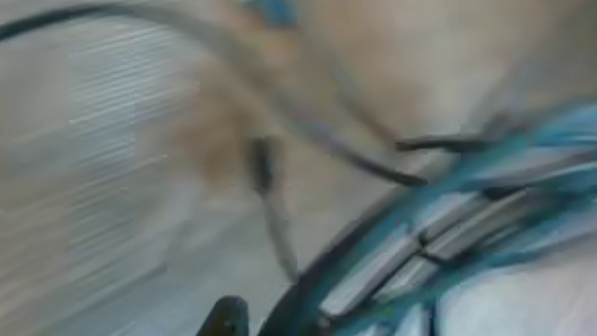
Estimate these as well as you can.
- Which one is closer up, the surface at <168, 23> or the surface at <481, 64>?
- That would be the surface at <168, 23>.
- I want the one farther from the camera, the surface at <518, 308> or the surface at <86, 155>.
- That would be the surface at <518, 308>.
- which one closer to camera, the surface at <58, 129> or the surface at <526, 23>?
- The surface at <58, 129>, it seems.
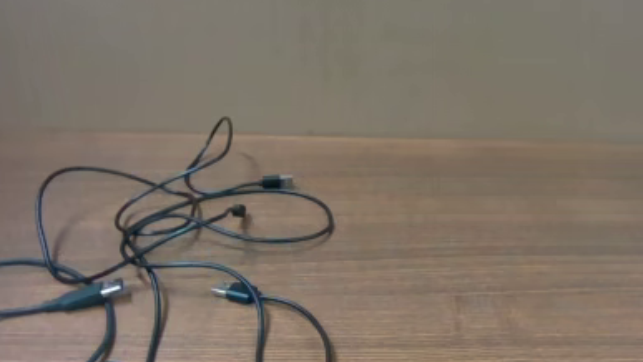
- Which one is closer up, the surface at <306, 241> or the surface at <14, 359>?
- That would be the surface at <14, 359>.
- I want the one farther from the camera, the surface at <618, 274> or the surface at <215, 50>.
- That would be the surface at <215, 50>.
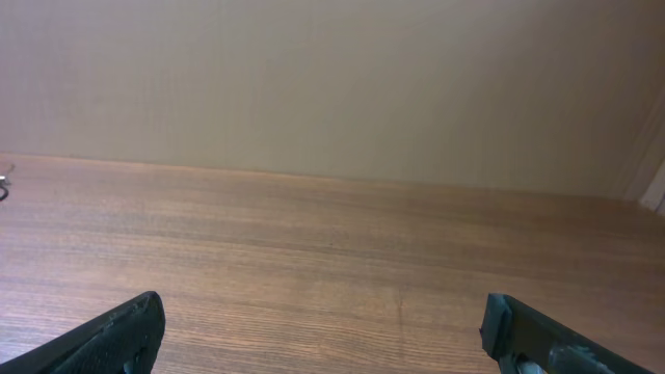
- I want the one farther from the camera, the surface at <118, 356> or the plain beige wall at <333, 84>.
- That would be the plain beige wall at <333, 84>.
